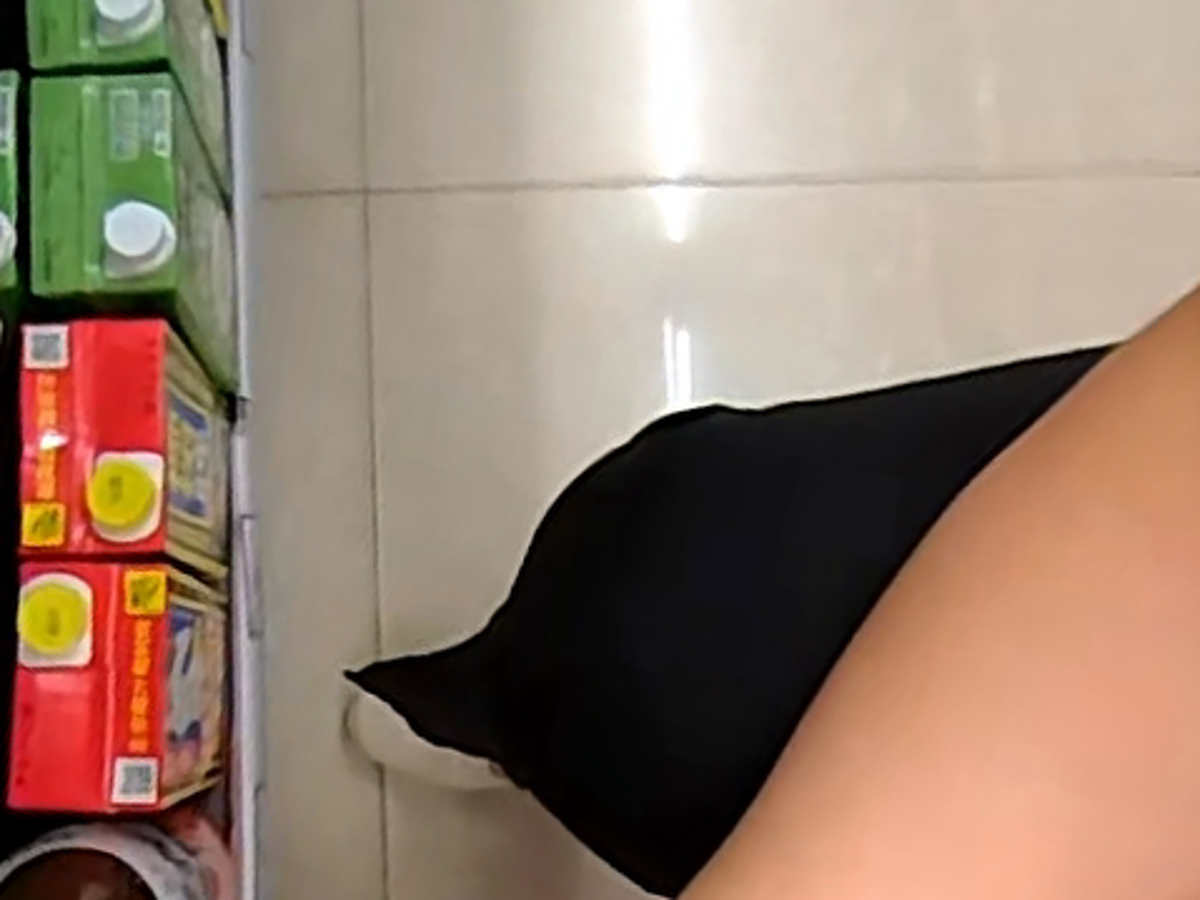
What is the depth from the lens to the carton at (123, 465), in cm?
65.0
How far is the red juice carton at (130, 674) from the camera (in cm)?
62.9
